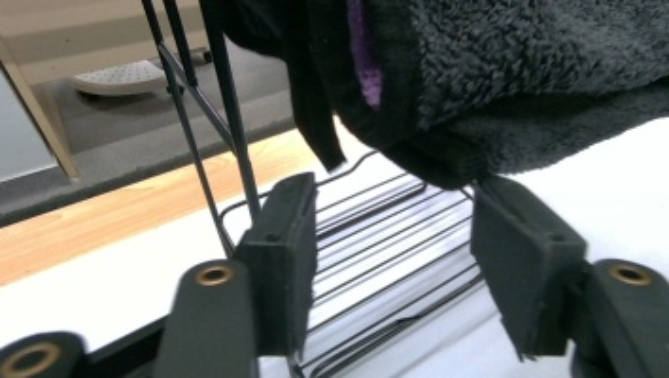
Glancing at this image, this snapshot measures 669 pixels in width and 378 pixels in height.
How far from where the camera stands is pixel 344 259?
0.343m

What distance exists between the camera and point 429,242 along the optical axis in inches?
14.05

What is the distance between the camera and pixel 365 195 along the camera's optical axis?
40.2cm

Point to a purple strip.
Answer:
[363,40]

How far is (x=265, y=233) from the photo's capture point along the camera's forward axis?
0.077 m

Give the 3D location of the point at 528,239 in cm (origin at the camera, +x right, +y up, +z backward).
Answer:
(3.6, -0.9, -7.4)

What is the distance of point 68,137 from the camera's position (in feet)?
5.021

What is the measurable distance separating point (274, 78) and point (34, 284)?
1658 mm

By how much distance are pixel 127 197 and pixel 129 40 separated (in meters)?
1.012

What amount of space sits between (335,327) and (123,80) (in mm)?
1650

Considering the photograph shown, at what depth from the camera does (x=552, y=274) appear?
70 millimetres

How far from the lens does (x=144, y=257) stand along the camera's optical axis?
0.348 metres

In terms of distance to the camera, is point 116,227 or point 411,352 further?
point 116,227

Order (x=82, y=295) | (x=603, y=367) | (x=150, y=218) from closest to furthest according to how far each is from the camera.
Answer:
(x=603, y=367) < (x=82, y=295) < (x=150, y=218)

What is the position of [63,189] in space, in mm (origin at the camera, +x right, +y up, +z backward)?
(-849, -3, -1316)

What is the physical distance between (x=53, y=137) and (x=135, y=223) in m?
1.109

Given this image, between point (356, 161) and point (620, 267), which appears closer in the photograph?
point (620, 267)

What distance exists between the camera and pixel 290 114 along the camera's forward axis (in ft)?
5.442
